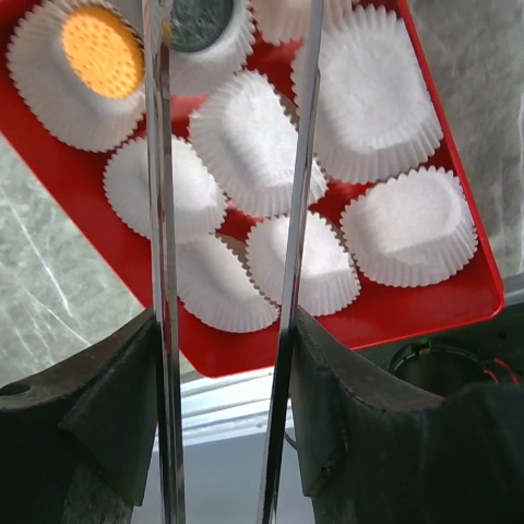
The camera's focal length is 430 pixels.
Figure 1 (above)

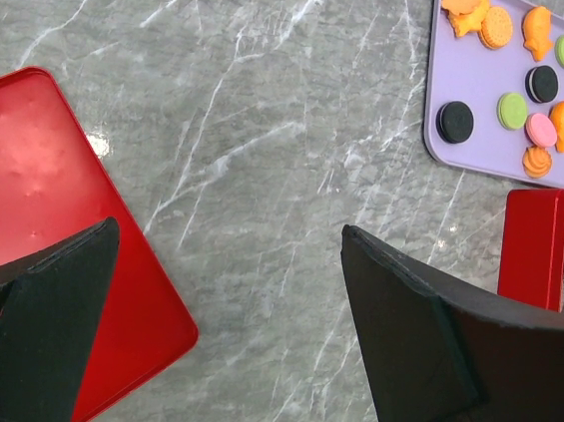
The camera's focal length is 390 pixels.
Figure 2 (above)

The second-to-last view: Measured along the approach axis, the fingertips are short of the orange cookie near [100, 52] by 0.152 m.
